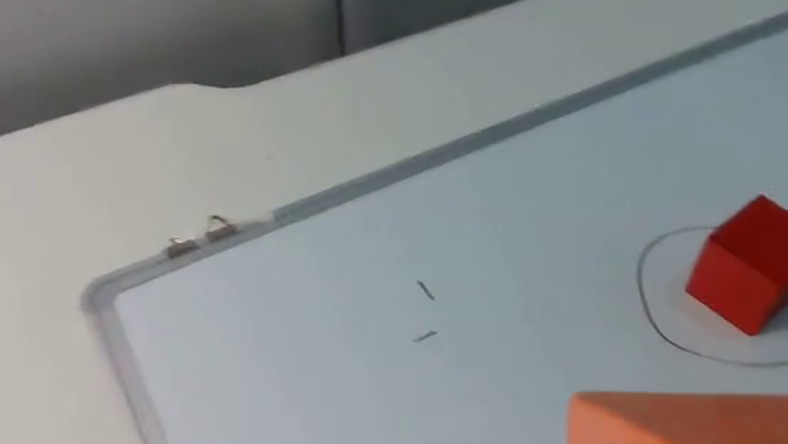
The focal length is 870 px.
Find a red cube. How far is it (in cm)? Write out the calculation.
Pixel: (758, 259)
Endpoints: (721, 315), (787, 211)
Apparent span = sqrt((787 - 721)^2 + (315 - 211)^2) = 123 px
Real span: about 6.9 cm
Distance from the camera = focal length * real span / apparent span = 870 * 6.9 / 123 = 48.8 cm
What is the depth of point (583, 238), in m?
0.560
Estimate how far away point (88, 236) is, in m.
0.572
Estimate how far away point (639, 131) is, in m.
0.627
